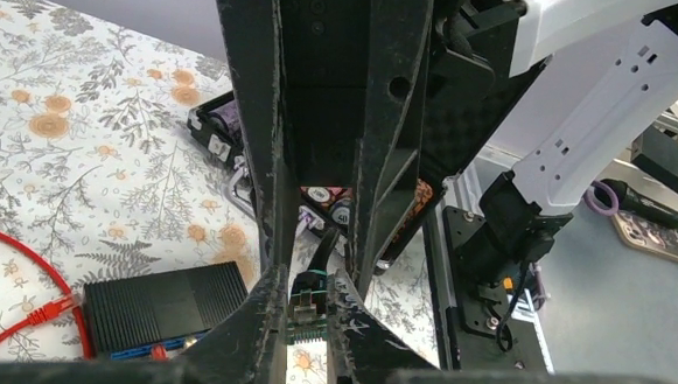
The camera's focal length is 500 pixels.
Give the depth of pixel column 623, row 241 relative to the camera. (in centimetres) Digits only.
85.0
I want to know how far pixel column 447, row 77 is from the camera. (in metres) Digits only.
0.287
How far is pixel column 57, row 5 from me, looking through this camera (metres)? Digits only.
0.700
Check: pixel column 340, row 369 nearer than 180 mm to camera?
Yes
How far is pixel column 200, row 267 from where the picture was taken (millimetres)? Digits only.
465
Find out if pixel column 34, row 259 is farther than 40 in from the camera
No
